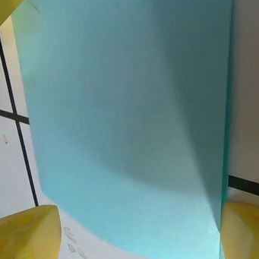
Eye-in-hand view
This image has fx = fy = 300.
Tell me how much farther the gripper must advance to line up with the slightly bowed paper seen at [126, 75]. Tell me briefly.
Around 0.027 m forward.
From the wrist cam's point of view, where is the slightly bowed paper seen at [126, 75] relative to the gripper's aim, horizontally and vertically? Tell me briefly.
It needs 0.004 m to the left and 0.037 m up.
